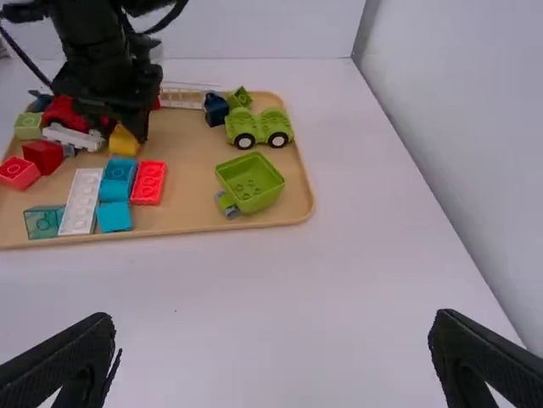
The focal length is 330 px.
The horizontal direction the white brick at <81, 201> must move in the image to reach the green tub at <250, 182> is right.
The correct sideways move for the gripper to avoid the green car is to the right.
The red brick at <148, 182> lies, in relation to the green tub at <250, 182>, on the left side of it in the image.
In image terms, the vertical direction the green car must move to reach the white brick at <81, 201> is down.
